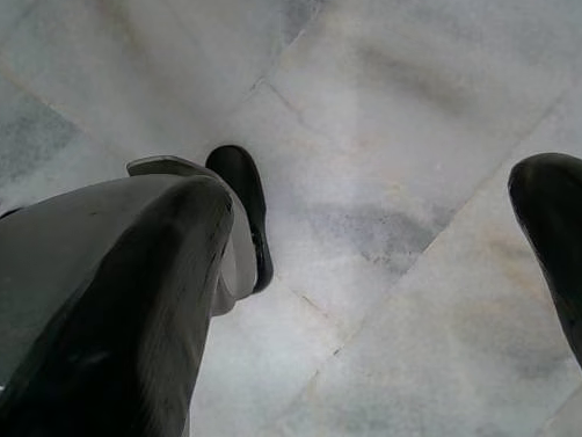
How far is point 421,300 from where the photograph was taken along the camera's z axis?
64.9 centimetres

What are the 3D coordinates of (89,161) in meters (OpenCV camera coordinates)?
(-0.255, -0.073, 0.600)

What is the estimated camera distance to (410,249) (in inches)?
25.01

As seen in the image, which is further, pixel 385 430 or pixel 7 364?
pixel 385 430

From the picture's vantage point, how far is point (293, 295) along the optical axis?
640 mm

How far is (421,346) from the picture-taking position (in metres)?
0.660

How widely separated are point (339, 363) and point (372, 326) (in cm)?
7.0

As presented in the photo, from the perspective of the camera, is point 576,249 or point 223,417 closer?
point 576,249

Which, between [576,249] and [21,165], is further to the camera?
[21,165]

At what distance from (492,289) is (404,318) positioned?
0.431ft

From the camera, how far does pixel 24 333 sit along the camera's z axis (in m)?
0.076

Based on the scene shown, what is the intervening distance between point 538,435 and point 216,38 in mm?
723

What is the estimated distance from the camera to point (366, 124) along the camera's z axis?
60.3 cm

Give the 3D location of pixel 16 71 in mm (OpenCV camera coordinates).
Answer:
(-338, -182, 578)

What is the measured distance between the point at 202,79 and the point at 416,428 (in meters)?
0.568

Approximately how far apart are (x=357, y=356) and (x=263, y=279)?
0.172 m

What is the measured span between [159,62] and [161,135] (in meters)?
0.091

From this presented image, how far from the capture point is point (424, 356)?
663 mm

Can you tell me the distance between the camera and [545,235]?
0.287 ft

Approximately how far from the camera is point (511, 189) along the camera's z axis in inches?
3.96

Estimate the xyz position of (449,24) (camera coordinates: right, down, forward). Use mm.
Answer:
(207, -252, 587)
